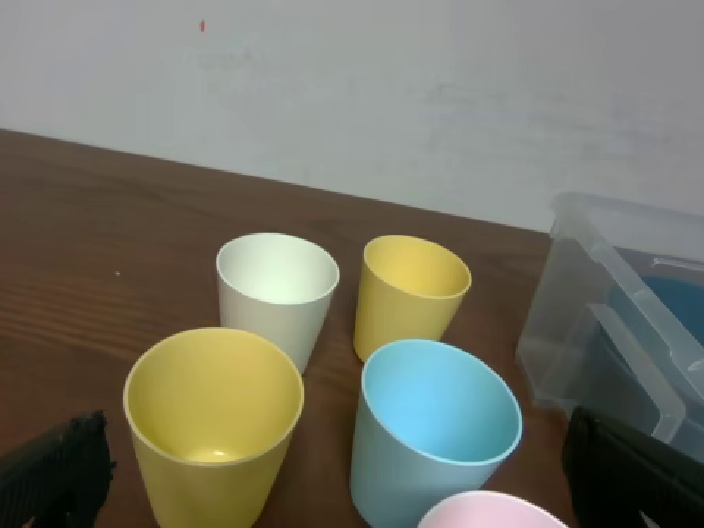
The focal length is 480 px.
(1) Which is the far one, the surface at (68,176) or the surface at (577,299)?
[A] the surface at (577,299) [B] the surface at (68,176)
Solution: [B] the surface at (68,176)
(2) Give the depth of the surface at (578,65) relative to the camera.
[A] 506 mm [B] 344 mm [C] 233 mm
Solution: [A] 506 mm
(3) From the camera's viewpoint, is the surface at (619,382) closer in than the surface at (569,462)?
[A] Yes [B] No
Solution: [B] No
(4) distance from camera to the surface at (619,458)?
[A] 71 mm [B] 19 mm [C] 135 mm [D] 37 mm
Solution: [A] 71 mm
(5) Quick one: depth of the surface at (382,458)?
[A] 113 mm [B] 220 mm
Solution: [B] 220 mm
